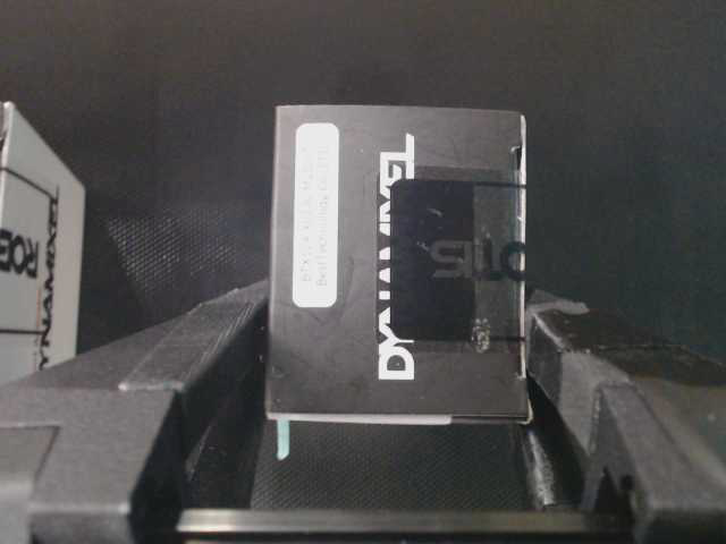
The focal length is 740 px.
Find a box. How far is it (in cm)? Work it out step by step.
Position in the image: (397, 277)
Opposite edges: (397, 422), (405, 108)
Size in the image = √((405 - 397)² + (422 - 108)²) = 314 px
True size ≈ 5.7 cm
Distance = focal length × true size / size in the image = 740 × 5.7 / 314 = 13.4 cm
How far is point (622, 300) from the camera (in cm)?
20.3
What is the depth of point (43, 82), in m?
0.195
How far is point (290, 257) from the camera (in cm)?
13.2
